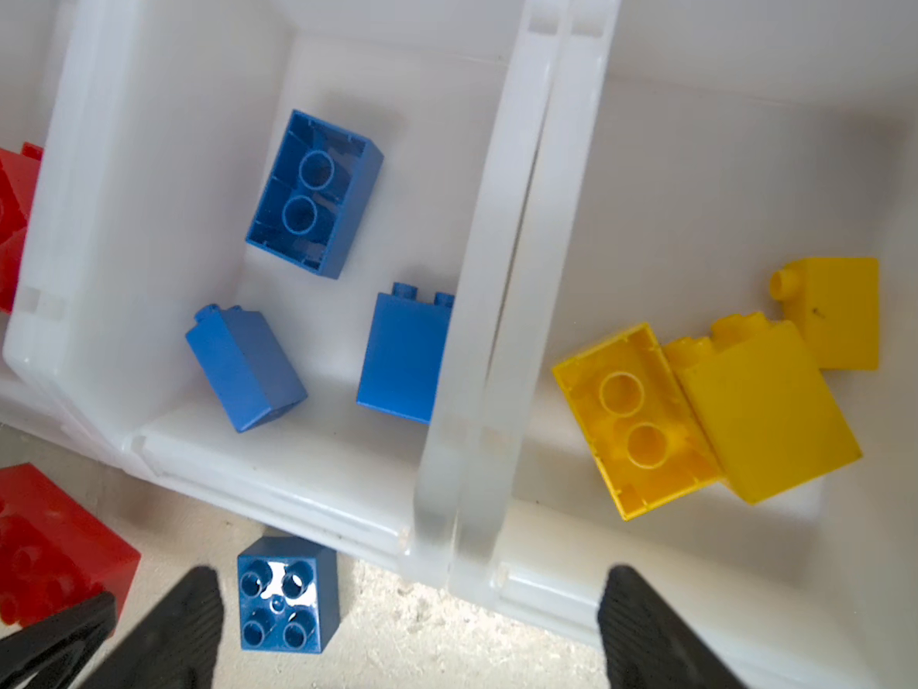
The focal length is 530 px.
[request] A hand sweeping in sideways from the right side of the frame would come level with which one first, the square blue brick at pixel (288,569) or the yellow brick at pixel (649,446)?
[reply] the yellow brick
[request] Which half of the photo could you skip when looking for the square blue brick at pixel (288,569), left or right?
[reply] right
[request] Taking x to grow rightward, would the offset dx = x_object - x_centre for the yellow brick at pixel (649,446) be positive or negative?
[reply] positive
